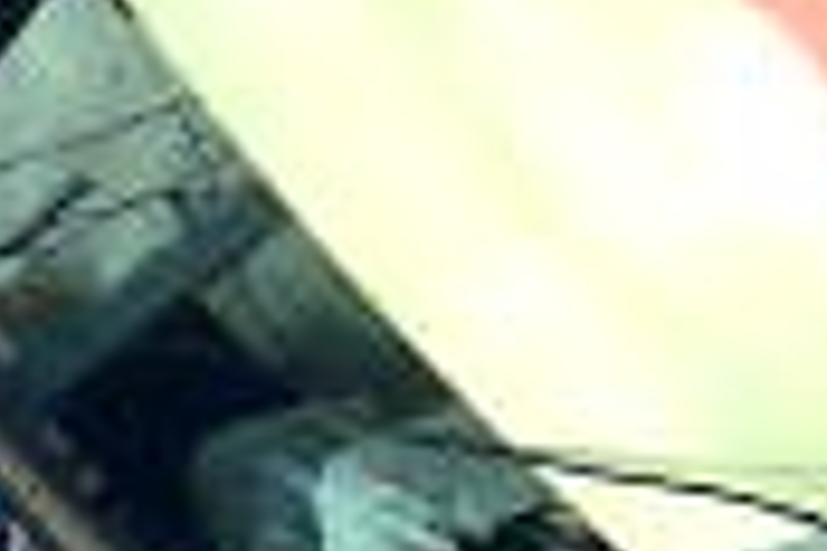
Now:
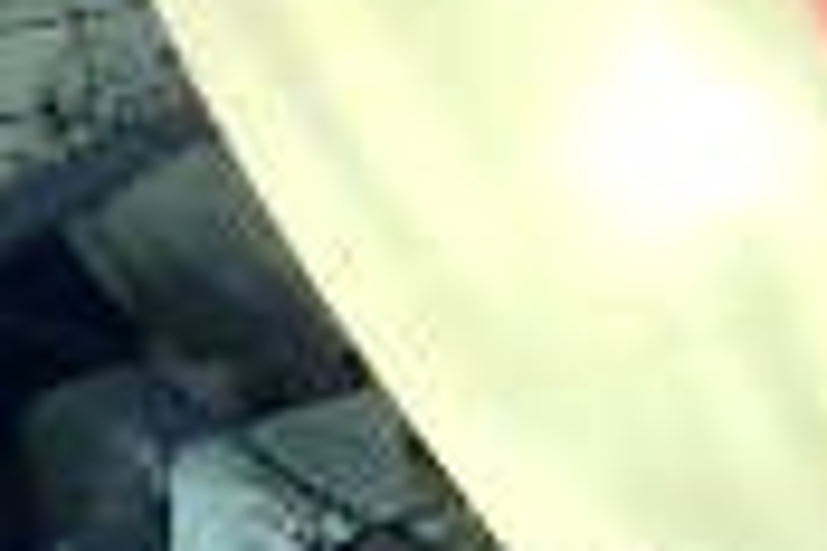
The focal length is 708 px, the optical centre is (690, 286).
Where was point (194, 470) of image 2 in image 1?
[337, 479]
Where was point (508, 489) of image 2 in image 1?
[478, 367]
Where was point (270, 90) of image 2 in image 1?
[250, 87]
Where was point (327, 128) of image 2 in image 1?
[288, 103]
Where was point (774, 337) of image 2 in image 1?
[602, 177]
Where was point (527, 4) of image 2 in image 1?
out of view
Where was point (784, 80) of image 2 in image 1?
out of view
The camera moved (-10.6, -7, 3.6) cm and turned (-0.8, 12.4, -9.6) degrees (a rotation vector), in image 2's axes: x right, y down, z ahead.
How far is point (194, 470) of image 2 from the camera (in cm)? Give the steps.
Same point in image 1: (337, 479)
Lens distortion: too large to triangulate
Depth ≈ 69.1 cm
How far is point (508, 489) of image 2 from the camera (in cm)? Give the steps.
Same point in image 1: (478, 367)
Lens distortion: small
With the camera's turn undone = (478, 367) rotated by (0.8, -12.4, 9.6) degrees = (286, 311)
Shift in x = 286 − 508 = -222 px
Pixels from centre = 286 − 690 = -404 px
Depth = (focal length × move right − pixels from centre × move ahead) / shift = (708 × (-10.6) − (-404) × 3.6) / (-222) = (-7504.8 − (-1454.4)) / (-222) = -6050.4 / (-222) = 27.3 cm
